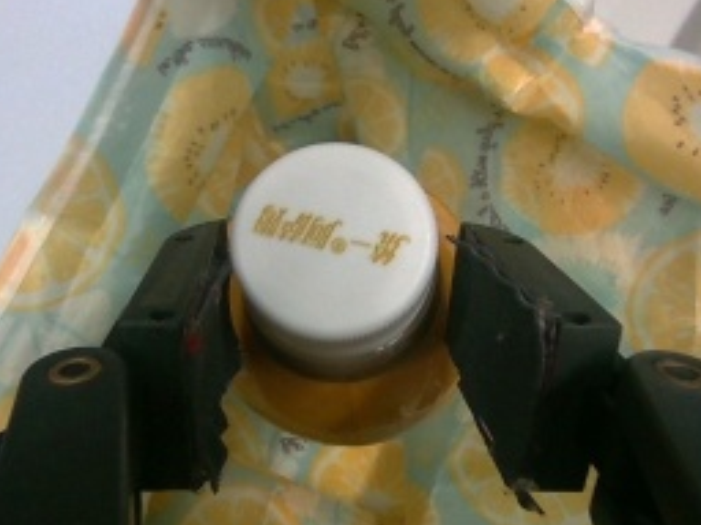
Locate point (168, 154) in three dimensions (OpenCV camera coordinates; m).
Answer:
(-0.051, -0.030, 0.162)

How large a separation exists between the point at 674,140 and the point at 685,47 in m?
0.131

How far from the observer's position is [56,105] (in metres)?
0.273

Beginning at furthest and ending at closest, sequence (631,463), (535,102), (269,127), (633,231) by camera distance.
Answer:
(269,127) → (633,231) → (535,102) → (631,463)

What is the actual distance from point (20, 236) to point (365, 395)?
10.3cm

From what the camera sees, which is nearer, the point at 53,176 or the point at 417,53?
the point at 53,176

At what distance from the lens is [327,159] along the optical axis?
0.085 m

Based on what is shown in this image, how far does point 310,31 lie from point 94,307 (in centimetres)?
12.5

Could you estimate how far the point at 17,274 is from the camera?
14.6 centimetres

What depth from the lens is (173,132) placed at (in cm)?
16.1

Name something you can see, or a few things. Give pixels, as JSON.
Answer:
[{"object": "white screw cap", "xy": [335, 241]}]

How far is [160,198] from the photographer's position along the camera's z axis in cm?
16.4

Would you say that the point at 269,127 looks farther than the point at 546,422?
Yes

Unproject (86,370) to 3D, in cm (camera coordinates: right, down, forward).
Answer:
(-3.2, 1.3, 6.9)

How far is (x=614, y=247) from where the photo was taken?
204 mm

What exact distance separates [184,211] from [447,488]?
0.120m

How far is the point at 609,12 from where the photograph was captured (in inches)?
11.04

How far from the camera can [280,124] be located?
0.244m
